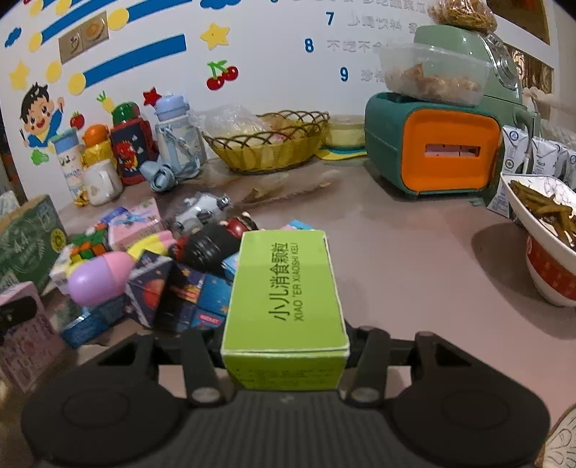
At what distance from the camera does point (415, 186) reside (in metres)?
0.316

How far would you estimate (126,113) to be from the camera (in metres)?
0.476

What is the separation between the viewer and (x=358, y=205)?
13.36 inches

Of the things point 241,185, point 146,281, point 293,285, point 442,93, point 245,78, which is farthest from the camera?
point 245,78

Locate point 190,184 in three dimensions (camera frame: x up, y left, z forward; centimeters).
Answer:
(9.4, 18.1, 47.3)

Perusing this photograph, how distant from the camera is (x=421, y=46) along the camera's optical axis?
228 millimetres

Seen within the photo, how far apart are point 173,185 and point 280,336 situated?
454 millimetres

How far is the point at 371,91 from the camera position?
57.9 cm

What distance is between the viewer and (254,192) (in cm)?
40.3

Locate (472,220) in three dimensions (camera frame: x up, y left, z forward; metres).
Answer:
(0.022, -0.238, 0.289)

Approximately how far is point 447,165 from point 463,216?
0.231 ft

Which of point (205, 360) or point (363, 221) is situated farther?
point (363, 221)

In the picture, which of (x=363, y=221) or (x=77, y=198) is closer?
(x=363, y=221)

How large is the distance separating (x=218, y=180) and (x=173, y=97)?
22.1 centimetres

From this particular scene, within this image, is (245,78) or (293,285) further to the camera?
(245,78)

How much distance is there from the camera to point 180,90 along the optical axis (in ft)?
1.745

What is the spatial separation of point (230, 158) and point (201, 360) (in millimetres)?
420

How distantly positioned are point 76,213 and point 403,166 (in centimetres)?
62.6

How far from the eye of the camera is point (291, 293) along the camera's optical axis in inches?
4.15

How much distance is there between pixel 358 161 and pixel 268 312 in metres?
0.443

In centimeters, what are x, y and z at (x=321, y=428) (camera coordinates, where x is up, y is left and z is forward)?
(-3.8, -0.7, 4.3)

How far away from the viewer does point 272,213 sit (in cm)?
34.3

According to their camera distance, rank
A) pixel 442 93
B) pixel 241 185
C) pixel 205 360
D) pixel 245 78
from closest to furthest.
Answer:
pixel 205 360 < pixel 442 93 < pixel 241 185 < pixel 245 78
